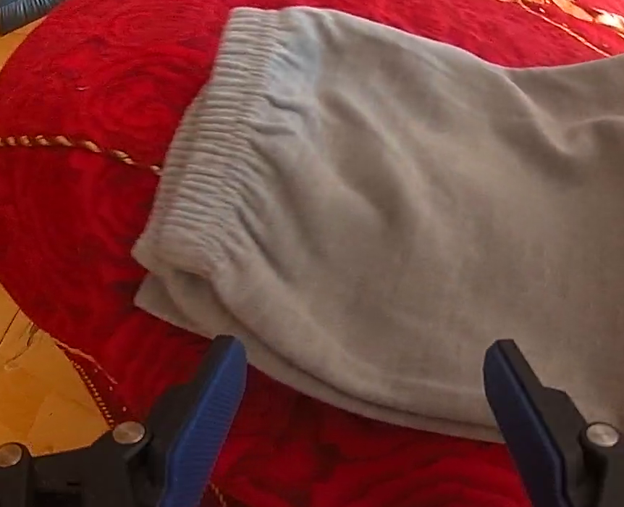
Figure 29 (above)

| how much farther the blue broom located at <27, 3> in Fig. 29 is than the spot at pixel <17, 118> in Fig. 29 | 32.0 inches |
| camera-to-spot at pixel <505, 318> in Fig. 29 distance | 6.1 inches |
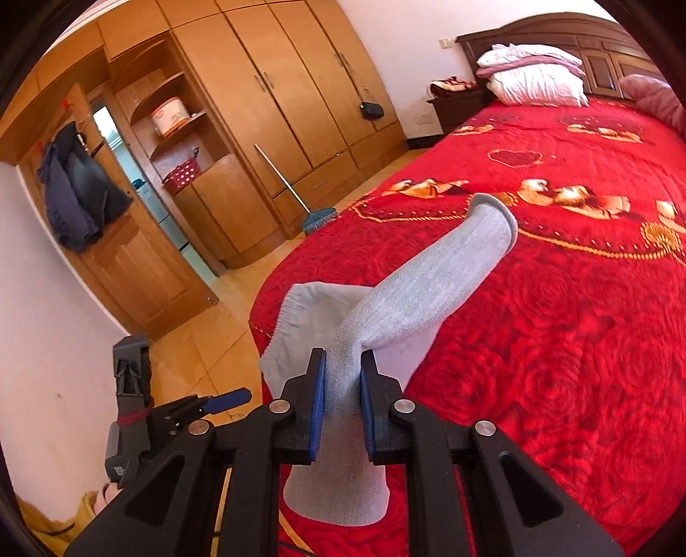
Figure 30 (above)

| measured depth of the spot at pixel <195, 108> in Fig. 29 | 7.5 inches |
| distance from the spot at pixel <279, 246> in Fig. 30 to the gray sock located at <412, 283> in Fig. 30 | 71.9 inches |
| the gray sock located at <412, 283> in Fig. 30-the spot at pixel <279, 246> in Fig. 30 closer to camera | the gray sock located at <412, 283> in Fig. 30 |
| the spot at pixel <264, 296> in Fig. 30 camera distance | 16.3 inches |
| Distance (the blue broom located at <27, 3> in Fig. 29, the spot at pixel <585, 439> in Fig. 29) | 61.8 inches |
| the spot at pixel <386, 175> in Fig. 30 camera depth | 79.9 inches |
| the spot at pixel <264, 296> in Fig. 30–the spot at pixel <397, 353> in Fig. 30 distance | 12.9 inches |
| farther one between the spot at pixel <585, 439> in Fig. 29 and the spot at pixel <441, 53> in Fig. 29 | the spot at pixel <441, 53> in Fig. 29 |
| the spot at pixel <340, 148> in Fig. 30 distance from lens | 72.5 inches |
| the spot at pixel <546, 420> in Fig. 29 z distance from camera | 2.9 inches |
